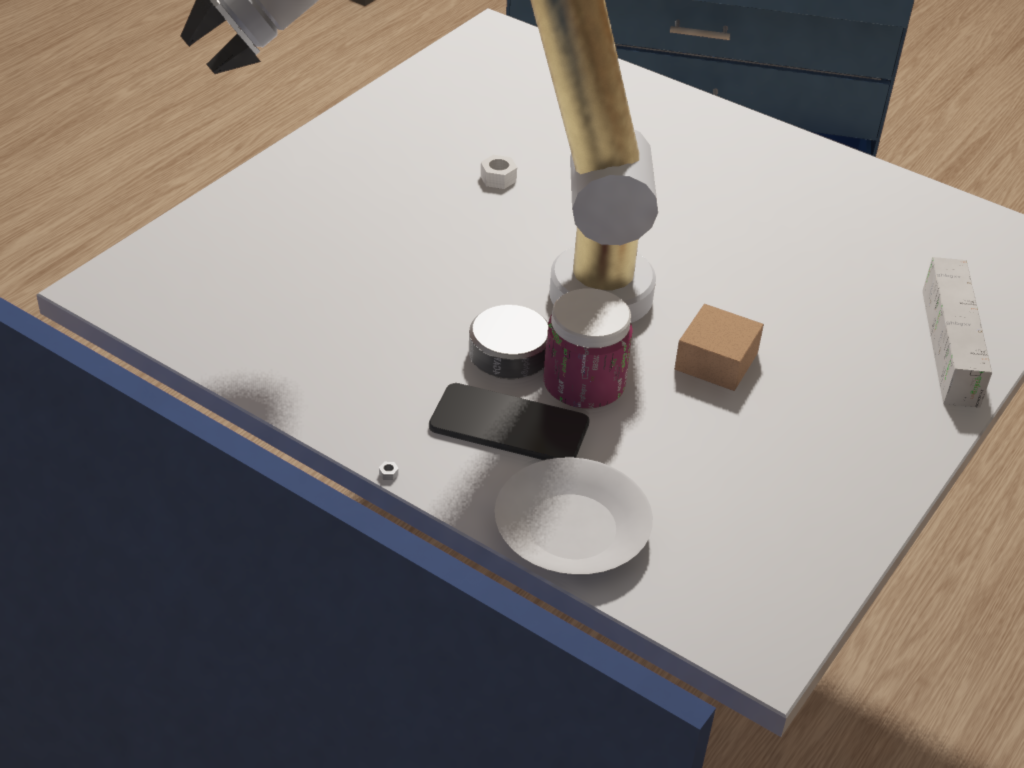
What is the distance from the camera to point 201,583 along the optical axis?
1208 mm

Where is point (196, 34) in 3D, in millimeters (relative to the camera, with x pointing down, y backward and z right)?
(-327, -1397, -296)

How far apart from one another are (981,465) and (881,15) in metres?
0.76

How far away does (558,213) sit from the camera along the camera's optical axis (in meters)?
1.74

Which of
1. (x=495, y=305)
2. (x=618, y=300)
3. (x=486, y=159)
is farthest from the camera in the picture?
(x=486, y=159)

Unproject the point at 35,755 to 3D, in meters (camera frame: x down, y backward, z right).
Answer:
(0.423, -1.697, -0.542)

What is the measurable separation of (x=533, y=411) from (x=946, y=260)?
1.648ft

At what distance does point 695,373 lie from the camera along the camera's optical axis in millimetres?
1531

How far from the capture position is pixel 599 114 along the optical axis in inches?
56.52

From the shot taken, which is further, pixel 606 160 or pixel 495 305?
pixel 495 305

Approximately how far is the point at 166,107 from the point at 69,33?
0.39 metres

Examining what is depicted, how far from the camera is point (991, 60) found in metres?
3.42

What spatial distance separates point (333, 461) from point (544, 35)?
44.8 centimetres

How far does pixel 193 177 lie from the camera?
2.93 metres

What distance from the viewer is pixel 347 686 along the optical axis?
1.16m

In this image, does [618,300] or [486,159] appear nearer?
[618,300]

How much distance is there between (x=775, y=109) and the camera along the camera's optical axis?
2.67m
